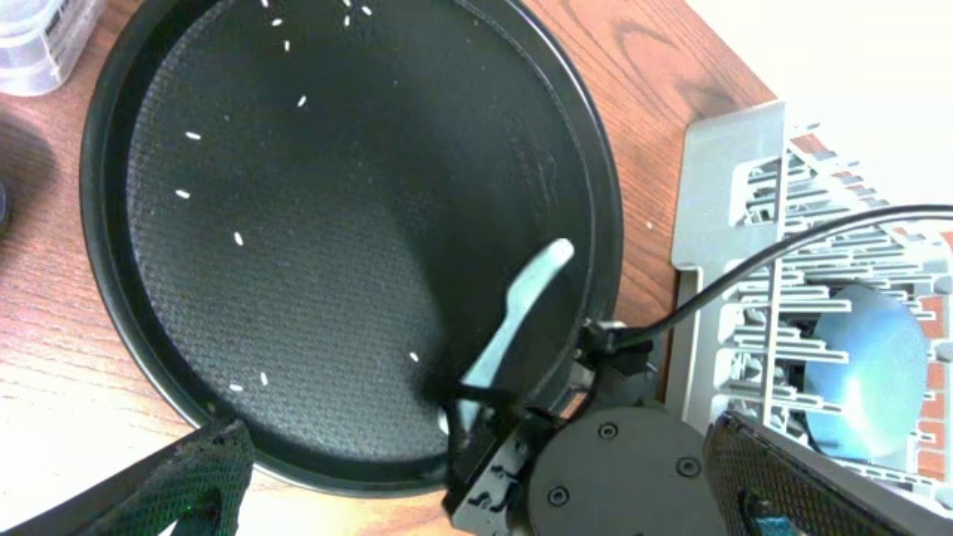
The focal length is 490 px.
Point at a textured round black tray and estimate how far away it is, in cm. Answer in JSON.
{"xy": [392, 186], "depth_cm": 31.9}
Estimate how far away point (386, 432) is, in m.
0.30
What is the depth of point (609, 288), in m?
0.41
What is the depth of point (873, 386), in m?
0.50
